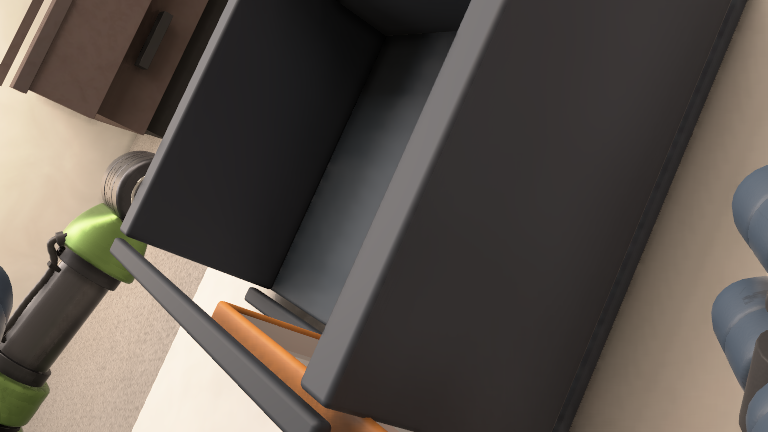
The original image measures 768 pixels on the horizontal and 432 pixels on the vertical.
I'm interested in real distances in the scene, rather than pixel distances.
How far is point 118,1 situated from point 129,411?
156.6 centimetres

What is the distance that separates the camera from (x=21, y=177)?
356.3cm

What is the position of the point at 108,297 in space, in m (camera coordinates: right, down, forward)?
(-1.276, 0.377, 3.136)

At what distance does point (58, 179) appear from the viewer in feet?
12.014

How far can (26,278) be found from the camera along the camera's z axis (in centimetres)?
366.3

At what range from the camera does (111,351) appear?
111.84 inches

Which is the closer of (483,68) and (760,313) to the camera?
(760,313)

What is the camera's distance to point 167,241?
1.125 feet

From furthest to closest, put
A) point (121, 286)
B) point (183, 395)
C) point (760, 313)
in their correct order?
point (121, 286) → point (183, 395) → point (760, 313)

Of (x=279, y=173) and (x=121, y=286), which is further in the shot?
(x=121, y=286)

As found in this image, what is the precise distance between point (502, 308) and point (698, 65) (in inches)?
4.18

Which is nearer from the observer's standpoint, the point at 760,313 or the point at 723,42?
the point at 760,313

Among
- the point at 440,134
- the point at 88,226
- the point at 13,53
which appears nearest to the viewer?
the point at 440,134

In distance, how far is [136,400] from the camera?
246.1 centimetres

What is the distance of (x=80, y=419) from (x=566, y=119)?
3.055 metres

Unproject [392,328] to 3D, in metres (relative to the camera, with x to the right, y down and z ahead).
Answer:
(0.002, 0.028, 0.170)

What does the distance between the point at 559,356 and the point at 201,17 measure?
3.063 m

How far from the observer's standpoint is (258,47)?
0.351 meters

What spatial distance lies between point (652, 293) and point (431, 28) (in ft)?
0.626

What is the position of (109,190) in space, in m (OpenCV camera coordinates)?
(-0.247, -0.023, 0.609)

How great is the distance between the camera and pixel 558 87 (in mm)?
187

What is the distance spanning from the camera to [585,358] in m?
0.216

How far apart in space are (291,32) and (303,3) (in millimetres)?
17
